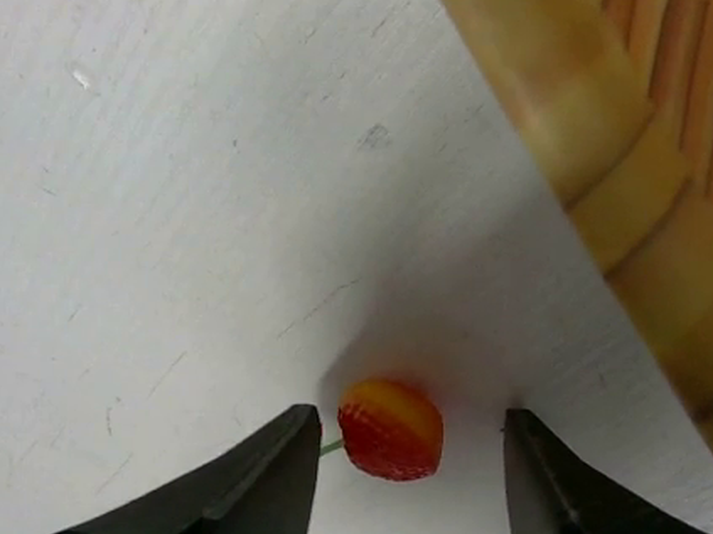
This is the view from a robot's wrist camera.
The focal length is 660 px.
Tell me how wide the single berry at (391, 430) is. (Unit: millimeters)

I'd put it at 22mm.

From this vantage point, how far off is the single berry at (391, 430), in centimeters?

Estimated at 14.0cm.

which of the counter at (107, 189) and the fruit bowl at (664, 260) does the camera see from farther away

The counter sits farther back.

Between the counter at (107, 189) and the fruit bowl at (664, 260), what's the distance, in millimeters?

My estimate is 115mm.

